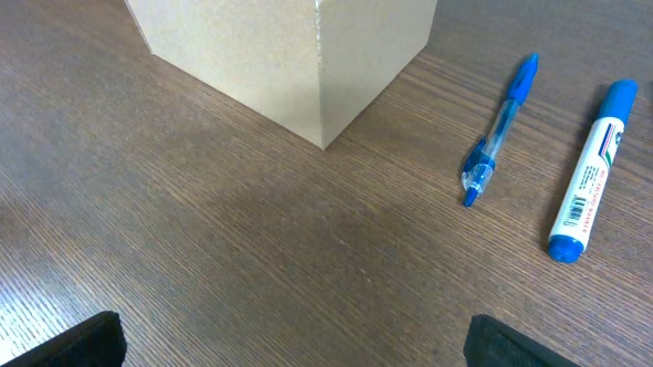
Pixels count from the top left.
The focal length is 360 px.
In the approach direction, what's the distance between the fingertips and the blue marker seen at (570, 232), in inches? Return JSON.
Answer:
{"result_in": 3.3}
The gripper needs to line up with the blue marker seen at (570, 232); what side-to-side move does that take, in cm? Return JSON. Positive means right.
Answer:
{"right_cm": 13.7}
